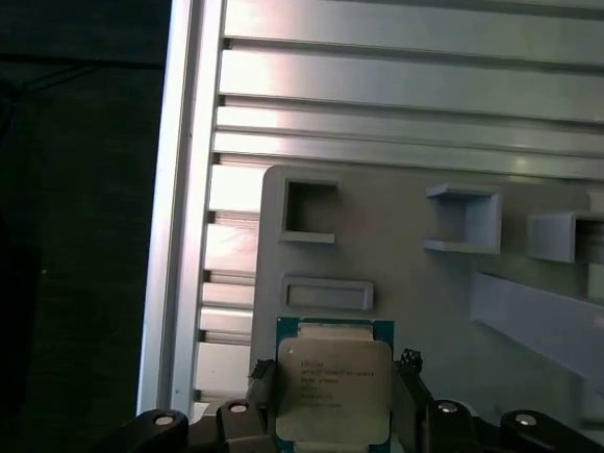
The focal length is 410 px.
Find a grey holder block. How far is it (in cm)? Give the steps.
Location: (564, 236)
Edge pixels: (572, 263), (575, 212)
Apparent size = √((575 − 572)² + (263 − 212)²) = 51 px
Physical size ≈ 2.9 cm
Depth = focal length × physical size / apparent size = 410 × 2.9 / 51 = 23.3 cm
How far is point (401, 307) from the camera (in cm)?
26.9
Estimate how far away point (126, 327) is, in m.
1.076
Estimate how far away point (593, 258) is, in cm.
24.4
